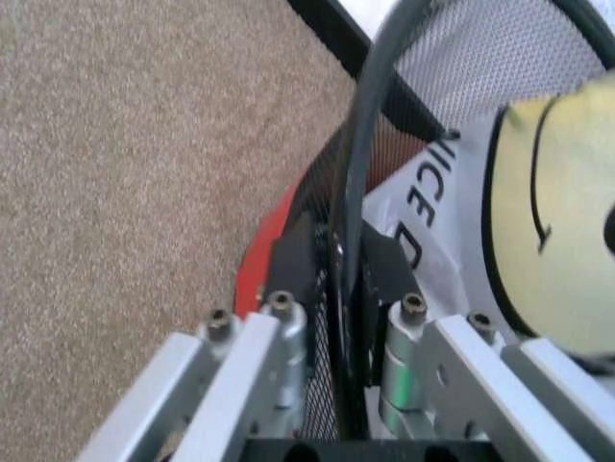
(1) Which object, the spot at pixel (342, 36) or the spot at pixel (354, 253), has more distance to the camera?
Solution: The spot at pixel (342, 36).
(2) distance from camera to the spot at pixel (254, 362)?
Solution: 2.7 inches.
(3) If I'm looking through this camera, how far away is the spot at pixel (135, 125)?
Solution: 12.2 inches.
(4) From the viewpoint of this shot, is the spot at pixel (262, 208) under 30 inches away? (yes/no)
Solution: Yes.
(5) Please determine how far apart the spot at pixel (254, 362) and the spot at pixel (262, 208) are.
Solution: 11.5 inches.
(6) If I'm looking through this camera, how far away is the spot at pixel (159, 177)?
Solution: 12.2 inches.
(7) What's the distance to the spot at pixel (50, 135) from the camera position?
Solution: 10.8 inches.
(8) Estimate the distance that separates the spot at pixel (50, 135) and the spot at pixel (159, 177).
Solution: 3.6 inches.
